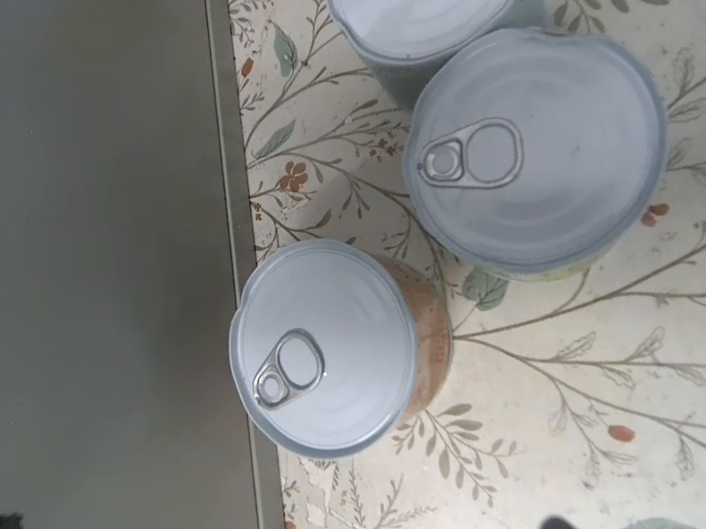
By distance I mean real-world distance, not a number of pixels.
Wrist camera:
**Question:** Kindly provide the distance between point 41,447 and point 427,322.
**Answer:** About 13.6 cm.

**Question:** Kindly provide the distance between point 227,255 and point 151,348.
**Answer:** About 7.3 cm.

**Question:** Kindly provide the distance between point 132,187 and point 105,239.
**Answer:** About 2.7 cm.

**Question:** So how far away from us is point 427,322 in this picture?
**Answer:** About 20.2 cm.

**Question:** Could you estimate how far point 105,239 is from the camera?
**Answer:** About 18.0 cm.

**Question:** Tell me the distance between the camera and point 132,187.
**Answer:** About 19.8 cm.

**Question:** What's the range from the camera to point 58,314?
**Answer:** About 15.5 cm.

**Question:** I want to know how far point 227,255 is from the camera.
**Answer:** About 25.8 cm.

